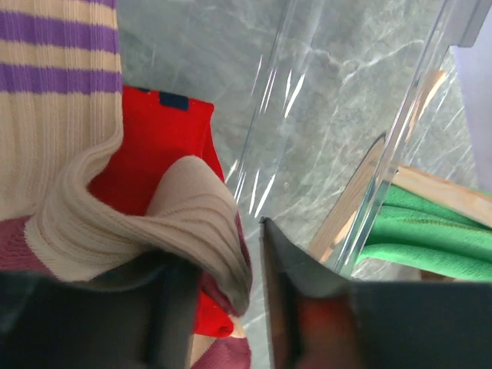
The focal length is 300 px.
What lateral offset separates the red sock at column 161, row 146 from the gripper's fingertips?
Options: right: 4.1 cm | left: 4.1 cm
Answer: left: 4.1 cm
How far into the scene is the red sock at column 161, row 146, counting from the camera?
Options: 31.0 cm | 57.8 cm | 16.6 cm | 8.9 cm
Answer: 16.6 cm
